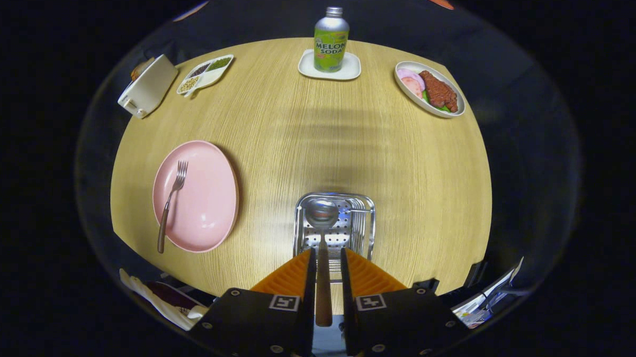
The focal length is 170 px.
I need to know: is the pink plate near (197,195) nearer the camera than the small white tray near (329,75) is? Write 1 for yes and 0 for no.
1
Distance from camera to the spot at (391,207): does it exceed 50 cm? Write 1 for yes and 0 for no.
0
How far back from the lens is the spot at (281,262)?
roughly 22.3 cm
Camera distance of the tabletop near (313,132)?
roughly 26.8 cm
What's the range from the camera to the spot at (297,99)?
roughly 28.3 cm
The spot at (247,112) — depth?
roughly 27.8 cm
